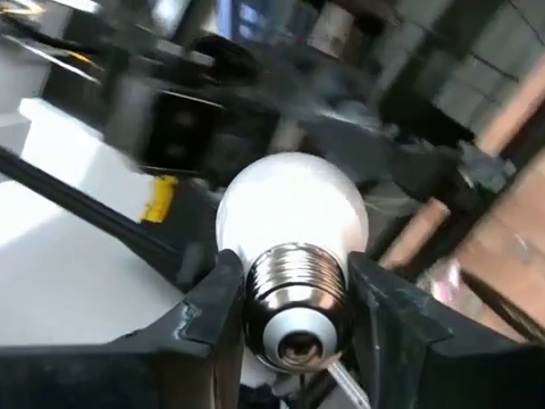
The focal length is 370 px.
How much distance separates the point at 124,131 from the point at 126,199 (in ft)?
10.924

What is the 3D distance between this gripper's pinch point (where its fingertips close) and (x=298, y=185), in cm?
2.8

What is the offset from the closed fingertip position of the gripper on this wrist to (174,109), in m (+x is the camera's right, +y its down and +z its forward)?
(-0.059, -0.069, 0.081)

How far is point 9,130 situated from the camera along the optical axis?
289.4 centimetres

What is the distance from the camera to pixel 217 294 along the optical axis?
0.250 ft

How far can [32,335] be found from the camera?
2170 mm

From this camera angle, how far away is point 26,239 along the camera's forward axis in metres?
2.538

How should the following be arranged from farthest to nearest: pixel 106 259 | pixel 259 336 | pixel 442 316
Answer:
pixel 106 259
pixel 259 336
pixel 442 316

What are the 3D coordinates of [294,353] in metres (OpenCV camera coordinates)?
(0.005, 0.035, 0.086)

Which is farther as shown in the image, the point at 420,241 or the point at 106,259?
the point at 106,259

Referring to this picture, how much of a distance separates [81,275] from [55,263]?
0.196 m

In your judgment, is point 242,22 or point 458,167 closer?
point 458,167

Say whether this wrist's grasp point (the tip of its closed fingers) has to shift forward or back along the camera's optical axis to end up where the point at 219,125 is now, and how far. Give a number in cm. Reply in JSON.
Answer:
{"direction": "forward", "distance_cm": 9.1}

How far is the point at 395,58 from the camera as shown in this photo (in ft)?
3.042

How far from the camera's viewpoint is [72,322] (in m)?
2.347

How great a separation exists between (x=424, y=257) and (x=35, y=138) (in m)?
3.443

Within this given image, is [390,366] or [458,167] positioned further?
[458,167]

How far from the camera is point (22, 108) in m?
3.071

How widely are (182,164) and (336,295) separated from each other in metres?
0.141

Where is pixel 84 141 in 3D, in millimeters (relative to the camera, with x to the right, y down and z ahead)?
(-1667, -558, 3193)

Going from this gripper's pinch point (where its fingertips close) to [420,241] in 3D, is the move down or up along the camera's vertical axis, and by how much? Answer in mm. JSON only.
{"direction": "down", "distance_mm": 55}

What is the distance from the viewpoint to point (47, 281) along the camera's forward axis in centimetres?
243.2

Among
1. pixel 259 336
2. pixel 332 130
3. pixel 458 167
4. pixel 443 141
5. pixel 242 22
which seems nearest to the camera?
pixel 259 336

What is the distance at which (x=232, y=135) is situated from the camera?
200 millimetres

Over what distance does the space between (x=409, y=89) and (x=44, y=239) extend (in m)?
2.681

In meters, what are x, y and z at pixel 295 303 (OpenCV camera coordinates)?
(0.005, 0.023, 0.086)

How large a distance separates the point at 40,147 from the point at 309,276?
3.687 meters
